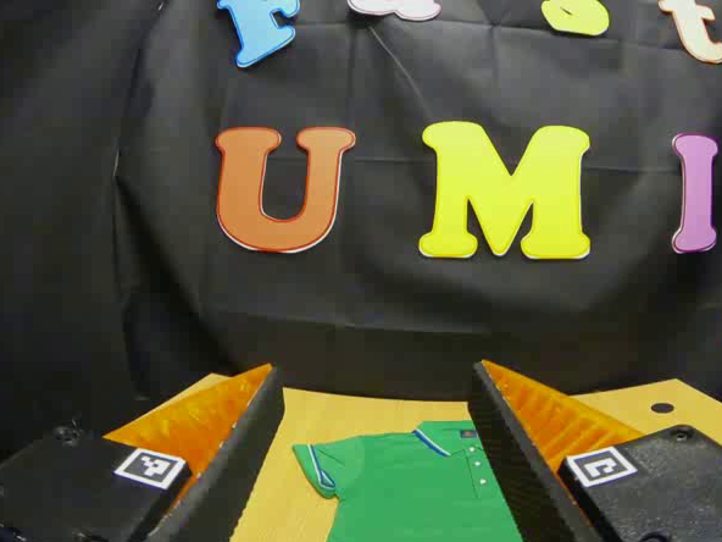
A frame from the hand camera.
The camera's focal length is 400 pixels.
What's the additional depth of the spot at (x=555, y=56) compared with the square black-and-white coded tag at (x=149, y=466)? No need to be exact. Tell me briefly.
Roughly 59 centimetres farther from the camera.
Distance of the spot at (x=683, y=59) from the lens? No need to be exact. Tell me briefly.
Close to 55 centimetres.
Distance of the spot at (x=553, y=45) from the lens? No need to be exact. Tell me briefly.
Roughly 67 centimetres.
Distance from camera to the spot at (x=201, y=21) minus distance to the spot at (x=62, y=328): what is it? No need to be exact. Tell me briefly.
16 centimetres more distance.
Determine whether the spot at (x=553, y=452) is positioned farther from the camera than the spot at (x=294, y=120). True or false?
false
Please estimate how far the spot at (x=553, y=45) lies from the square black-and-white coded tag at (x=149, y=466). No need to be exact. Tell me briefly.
~99 centimetres
